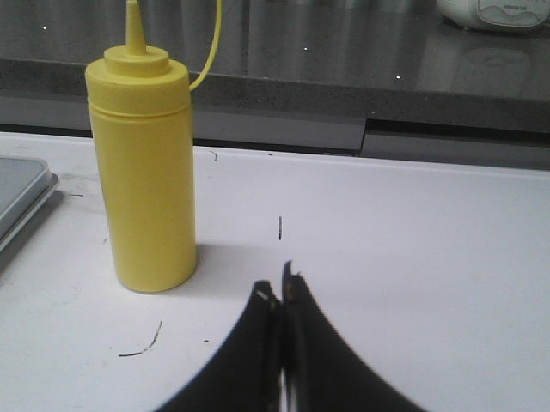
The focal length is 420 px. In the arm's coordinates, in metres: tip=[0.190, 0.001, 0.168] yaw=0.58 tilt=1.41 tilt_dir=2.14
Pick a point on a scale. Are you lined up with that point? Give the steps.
Scale: at (21, 193)
Going straight down, the gripper lands: below the image
Error right in the image ≈ -0.211 m
Error up in the image ≈ 0.227 m
Image right, in the arm's axes = (cos(yaw), sin(yaw)) = (cos(0.58), sin(0.58)) = (0.836, 0.548)
Image up, in the arm's axes = (-sin(yaw), cos(yaw)) = (-0.548, 0.836)
Move = error right · image right + error up · image up = -0.211 · (0.836, 0.548) + 0.227 · (-0.548, 0.836) = (-0.301, 0.074) m
Goal = tip + move = (0.190, 0.001) + (-0.301, 0.074) = (-0.111, 0.075) m
Distance to move = √((-0.301)² + 0.074²) = 0.310 m
Lined up (within 0.02 m)? 0.310 ≥ 0.02, so no
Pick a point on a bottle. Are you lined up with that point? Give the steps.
Bottle: at (147, 167)
Going straight down, the gripper lands: below the image
Error right in the image ≈ -0.081 m
Error up in the image ≈ 0.154 m
Image right, in the arm's axes = (cos(yaw), sin(yaw)) = (cos(0.58), sin(0.58)) = (0.836, 0.548)
Image up, in the arm's axes = (-sin(yaw), cos(yaw)) = (-0.548, 0.836)
Move = error right · image right + error up · image up = -0.081 · (0.836, 0.548) + 0.154 · (-0.548, 0.836) = (-0.152, 0.084) m
Goal = tip + move = (0.190, 0.001) + (-0.152, 0.084) = (0.038, 0.085) m
Distance to move = √((-0.152)² + 0.084²) = 0.174 m
Lined up (within 0.02 m)? 0.174 ≥ 0.02, so no
